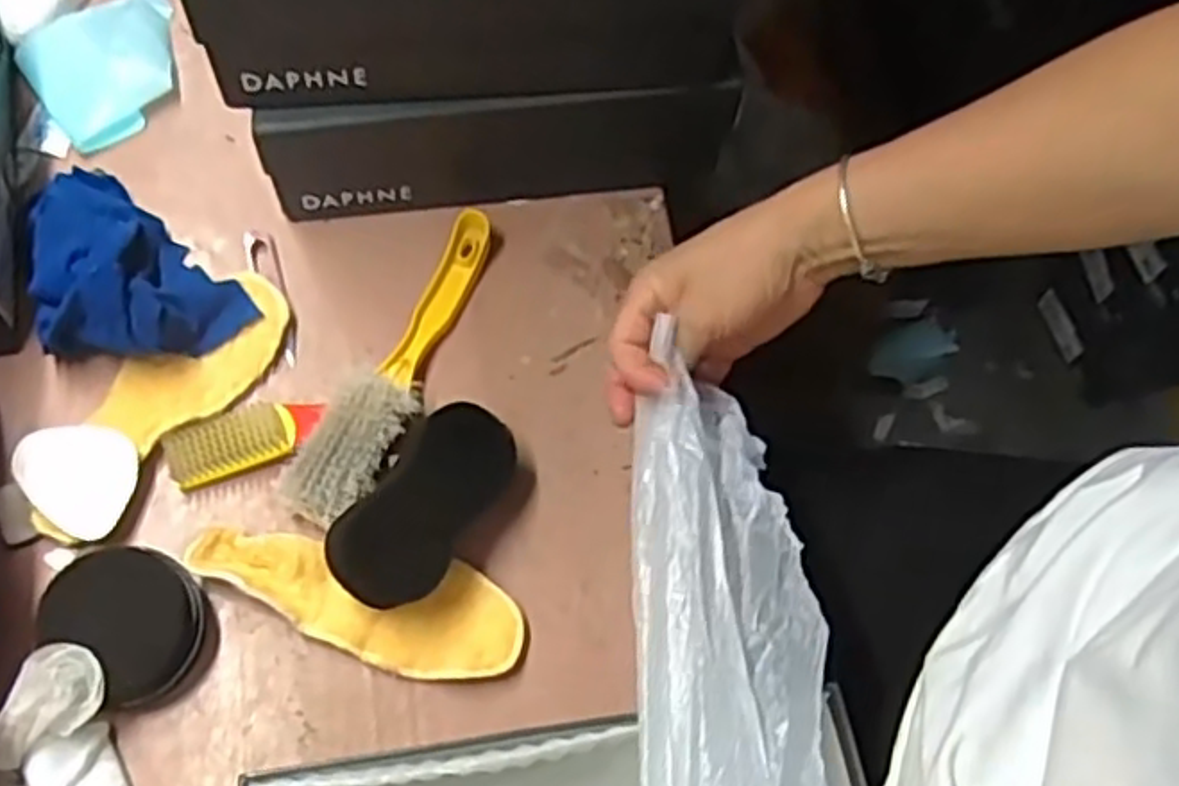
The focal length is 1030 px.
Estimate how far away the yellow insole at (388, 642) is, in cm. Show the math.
Edge pixels: (186, 565), (528, 627)
Actual span across the view ≈ 20.3 cm
Span in pixels = √((528 - 186)² + (627 - 565)²) = 348 px
Distance = focal length × actual span / span in pixels = 1030 × 20.3 / 348 = 60.1 cm
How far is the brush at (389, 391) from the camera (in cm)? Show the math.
Edge pixels: (496, 234), (296, 522)
Actual span across the view ≈ 21.9 cm
Span in pixels = √((496 - 296)² + (522 - 234)²) = 351 px
Distance = focal length × actual span / span in pixels = 1030 × 21.9 / 351 = 64.3 cm
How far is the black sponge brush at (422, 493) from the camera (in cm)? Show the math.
Edge pixels: (497, 417), (353, 598)
Actual span across the view ≈ 13.6 cm
Span in pixels = √((497 - 353)² + (598 - 417)²) = 231 px
Distance = focal length × actual span / span in pixels = 1030 × 13.6 / 231 = 60.6 cm
